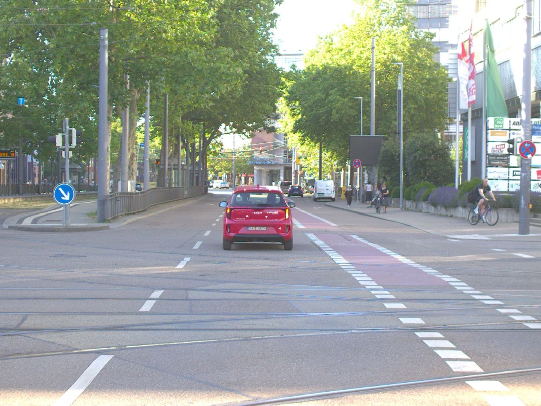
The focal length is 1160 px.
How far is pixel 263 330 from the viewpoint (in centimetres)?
1246

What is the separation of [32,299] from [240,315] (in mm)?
3110

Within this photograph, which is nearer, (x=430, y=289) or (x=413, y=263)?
(x=430, y=289)

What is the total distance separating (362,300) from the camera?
15619 mm

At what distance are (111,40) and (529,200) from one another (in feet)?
57.0

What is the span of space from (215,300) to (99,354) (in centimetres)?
501

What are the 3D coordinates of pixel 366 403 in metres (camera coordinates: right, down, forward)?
(0.71, 1.46, 8.53)

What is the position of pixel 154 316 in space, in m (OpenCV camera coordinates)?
(-1.35, 1.31, 13.39)

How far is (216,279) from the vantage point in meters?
18.6

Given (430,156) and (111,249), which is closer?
(111,249)

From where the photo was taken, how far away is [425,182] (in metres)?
68.0

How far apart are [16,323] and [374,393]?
522cm

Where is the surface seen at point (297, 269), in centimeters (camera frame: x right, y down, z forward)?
(49, 120, 2104)

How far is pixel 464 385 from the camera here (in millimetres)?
9173

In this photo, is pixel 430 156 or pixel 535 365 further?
pixel 430 156

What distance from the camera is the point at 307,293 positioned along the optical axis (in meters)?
16.5

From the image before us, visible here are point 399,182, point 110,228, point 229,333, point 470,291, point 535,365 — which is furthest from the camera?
point 399,182

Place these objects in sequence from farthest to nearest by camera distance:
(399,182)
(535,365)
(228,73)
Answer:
(399,182) > (228,73) > (535,365)

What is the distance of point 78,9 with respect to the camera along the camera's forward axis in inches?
1746

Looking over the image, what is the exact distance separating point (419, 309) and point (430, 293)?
206 centimetres

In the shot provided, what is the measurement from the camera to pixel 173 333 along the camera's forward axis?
12166 mm

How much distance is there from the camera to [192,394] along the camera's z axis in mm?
8481

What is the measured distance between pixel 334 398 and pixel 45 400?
208 cm
